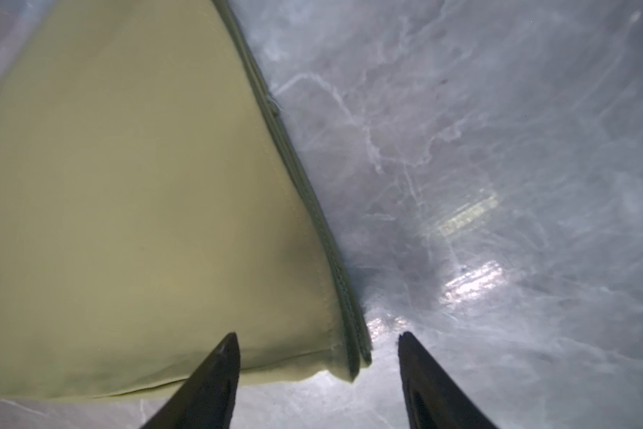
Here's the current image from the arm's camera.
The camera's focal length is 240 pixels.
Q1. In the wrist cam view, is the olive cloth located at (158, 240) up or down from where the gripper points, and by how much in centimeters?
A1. up 0.7

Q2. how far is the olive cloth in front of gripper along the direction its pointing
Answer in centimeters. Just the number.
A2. 5.9

